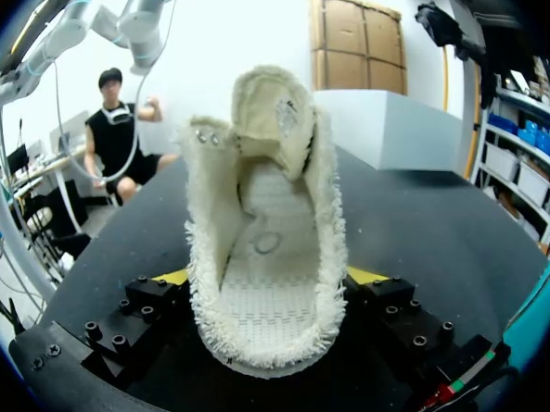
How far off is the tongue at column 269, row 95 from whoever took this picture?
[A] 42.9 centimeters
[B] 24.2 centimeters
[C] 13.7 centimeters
C
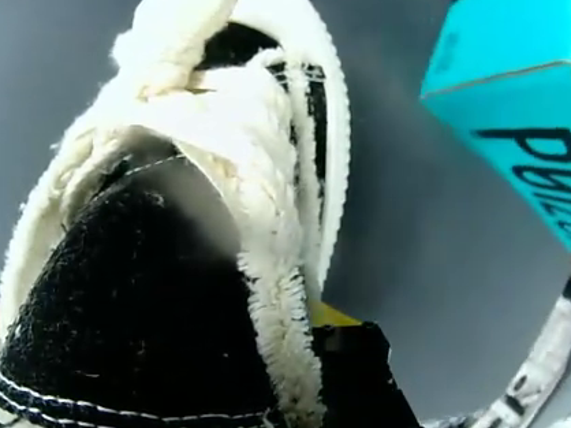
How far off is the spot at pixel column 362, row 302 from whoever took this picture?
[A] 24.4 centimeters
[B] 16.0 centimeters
A
